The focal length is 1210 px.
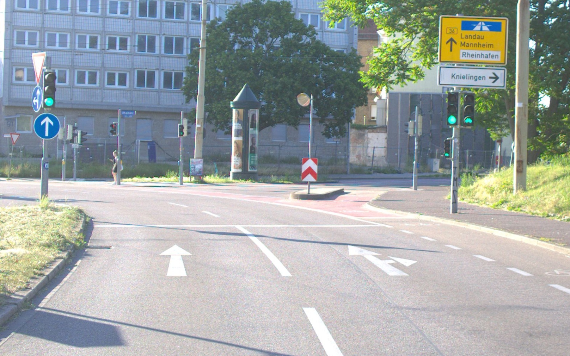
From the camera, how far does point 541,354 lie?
9.32 meters

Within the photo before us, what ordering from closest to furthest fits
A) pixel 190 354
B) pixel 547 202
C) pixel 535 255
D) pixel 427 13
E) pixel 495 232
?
pixel 190 354
pixel 535 255
pixel 495 232
pixel 547 202
pixel 427 13

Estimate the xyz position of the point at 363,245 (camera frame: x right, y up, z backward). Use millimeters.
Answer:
(1300, -1114, -20009)

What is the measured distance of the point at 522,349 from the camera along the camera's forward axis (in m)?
9.56

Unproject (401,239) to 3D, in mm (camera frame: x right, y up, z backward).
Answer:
(2087, -1093, -21672)

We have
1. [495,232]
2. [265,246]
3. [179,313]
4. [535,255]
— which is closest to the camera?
[179,313]

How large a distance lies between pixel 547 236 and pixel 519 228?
7.35 feet

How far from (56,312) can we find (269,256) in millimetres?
6657

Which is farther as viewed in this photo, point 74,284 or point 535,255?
point 535,255

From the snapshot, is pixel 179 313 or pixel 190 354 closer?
pixel 190 354

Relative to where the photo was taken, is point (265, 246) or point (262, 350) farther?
point (265, 246)

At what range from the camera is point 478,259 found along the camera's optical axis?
57.9 ft

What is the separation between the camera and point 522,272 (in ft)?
51.8

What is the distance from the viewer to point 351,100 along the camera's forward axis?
260 ft

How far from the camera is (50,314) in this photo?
11.4m

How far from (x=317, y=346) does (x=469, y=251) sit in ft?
31.8

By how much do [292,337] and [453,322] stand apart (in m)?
1.80

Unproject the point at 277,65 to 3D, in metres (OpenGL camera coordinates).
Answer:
(-0.45, 7.27, -78.58)

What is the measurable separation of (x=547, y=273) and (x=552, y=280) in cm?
103

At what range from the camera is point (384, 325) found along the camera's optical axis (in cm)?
1104

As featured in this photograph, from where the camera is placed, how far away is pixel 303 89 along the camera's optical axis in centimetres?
7660

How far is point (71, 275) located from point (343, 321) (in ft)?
16.0

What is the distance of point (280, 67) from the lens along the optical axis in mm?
78684
